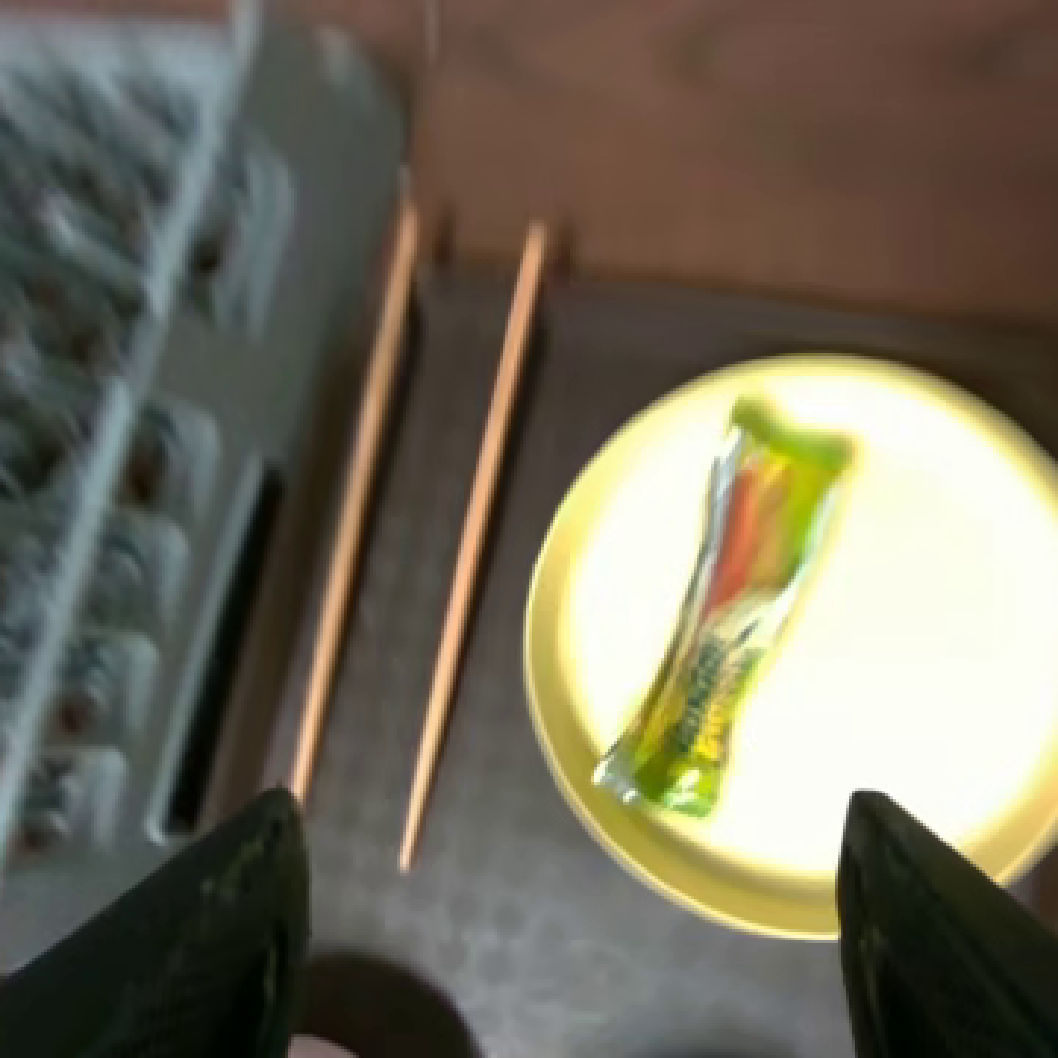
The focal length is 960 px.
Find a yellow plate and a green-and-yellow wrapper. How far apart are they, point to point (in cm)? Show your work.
Yellow plate: at (968, 633), depth ≈ 30.8 cm
Green-and-yellow wrapper: at (733, 603), depth ≈ 32.6 cm
Difference in the image plane ≈ 7.3 cm
Depth difference = 32.6 - 30.8 = 1.8 cm
Total distance = √(difference in the image plane² + depth difference²) = √(7.3² + 1.8²) = 7.5 cm
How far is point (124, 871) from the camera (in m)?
0.34
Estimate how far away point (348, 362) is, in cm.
38.4
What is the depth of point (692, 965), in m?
0.32
